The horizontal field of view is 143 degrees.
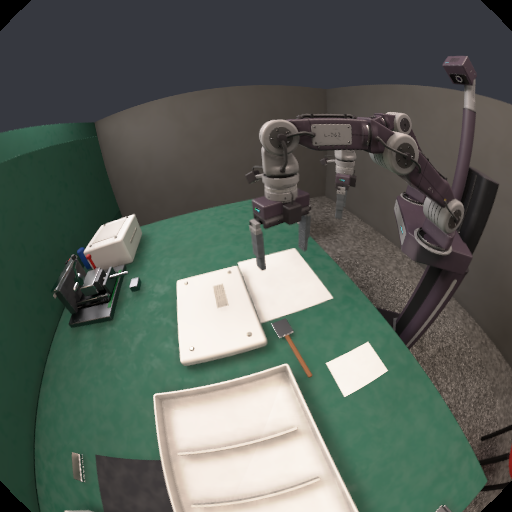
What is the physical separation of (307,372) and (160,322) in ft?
1.75

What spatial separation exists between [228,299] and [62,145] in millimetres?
1490

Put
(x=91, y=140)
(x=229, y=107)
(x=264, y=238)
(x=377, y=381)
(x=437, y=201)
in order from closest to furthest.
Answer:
(x=437, y=201), (x=377, y=381), (x=264, y=238), (x=91, y=140), (x=229, y=107)

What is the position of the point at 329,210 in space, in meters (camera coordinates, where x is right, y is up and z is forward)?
(1.107, 0.685, 2.905)

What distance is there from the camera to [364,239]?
2.24m

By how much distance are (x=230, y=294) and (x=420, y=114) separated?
227.0cm

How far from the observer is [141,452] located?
30.3 centimetres

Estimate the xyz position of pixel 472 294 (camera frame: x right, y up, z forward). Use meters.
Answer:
(2.009, -0.357, 1.112)

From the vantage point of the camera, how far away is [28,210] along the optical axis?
0.53m

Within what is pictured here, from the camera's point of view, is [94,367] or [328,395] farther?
[94,367]

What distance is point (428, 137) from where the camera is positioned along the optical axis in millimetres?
1206

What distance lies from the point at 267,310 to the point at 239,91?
8.876 feet

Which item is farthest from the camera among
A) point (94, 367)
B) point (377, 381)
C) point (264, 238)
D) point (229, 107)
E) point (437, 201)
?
point (229, 107)

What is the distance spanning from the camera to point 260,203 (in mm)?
368

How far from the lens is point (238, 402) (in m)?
0.44

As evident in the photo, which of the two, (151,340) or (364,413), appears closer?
(364,413)

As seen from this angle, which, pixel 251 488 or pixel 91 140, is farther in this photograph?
pixel 91 140

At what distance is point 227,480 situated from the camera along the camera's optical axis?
10.44 inches

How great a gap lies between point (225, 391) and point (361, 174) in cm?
280.2

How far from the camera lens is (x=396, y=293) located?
1.54m

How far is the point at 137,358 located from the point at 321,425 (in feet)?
1.96

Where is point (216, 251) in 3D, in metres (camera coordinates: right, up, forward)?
(-0.195, 0.022, 1.002)

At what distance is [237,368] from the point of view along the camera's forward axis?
20.87 inches
